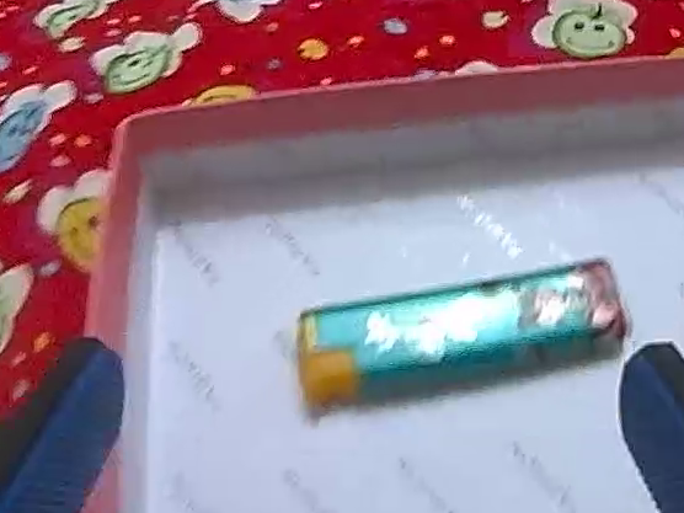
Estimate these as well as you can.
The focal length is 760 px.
**Question:** Of the two sideways gaps around the teal pack, is the gap to the left border the larger one?
[1] yes
[2] no
**Answer:** [1] yes

**Question:** Within the frame, could more equal-width items be lined up side by side to the left of the pink-rimmed shallow box located at (523, 80) than to its right?
[1] no
[2] yes
**Answer:** [2] yes

**Question:** Suppose two grippers wait at opposite side edges of the image. Which one, right or left, has the longer reach to the pink-rimmed shallow box located at (523, 80)?
[1] right
[2] left
**Answer:** [2] left

